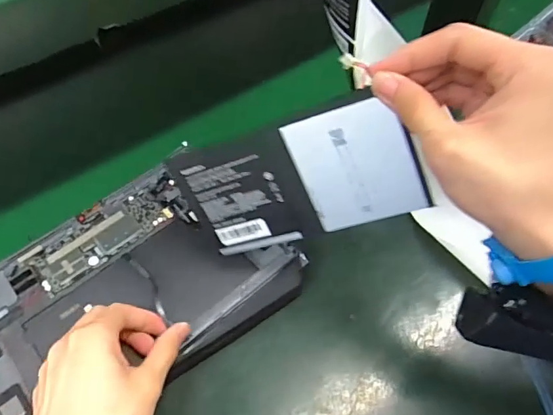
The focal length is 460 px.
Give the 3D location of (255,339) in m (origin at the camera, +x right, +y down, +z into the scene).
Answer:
(-0.019, 0.117, 0.404)

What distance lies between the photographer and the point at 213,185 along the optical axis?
34.0 cm

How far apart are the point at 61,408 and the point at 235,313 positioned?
0.15 metres

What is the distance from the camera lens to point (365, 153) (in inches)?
11.67

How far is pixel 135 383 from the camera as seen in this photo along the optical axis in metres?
0.28

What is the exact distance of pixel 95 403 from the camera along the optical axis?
263 mm

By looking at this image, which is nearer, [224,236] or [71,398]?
[71,398]

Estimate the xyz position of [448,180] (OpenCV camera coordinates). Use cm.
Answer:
(9.0, -1.4, 23.9)

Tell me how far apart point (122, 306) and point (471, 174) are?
252 mm

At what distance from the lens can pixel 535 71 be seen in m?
0.22

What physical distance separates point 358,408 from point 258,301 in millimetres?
114

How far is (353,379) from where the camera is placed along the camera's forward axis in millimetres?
376

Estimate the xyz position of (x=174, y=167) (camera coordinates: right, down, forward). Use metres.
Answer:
(-0.077, -0.030, 0.340)

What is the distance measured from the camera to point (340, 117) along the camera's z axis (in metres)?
0.29

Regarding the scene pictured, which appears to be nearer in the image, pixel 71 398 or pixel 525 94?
pixel 525 94

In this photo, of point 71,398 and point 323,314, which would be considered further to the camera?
point 323,314

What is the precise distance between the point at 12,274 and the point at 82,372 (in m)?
0.17

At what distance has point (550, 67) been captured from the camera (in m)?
0.22

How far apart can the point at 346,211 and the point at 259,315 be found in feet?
0.41

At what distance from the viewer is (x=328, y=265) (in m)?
0.45

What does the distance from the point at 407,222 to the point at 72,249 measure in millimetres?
323

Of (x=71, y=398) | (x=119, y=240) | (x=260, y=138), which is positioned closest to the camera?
(x=71, y=398)

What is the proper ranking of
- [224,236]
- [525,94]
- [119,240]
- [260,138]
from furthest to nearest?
[119,240] → [224,236] → [260,138] → [525,94]
